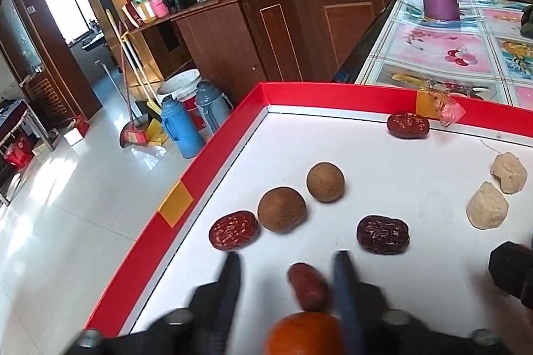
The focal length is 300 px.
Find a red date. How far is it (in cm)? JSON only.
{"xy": [235, 230], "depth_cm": 15.7}
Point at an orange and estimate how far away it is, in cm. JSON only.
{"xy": [303, 352], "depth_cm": 9.5}
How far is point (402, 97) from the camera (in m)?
0.200
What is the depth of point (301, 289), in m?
0.127
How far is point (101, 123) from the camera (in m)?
2.594
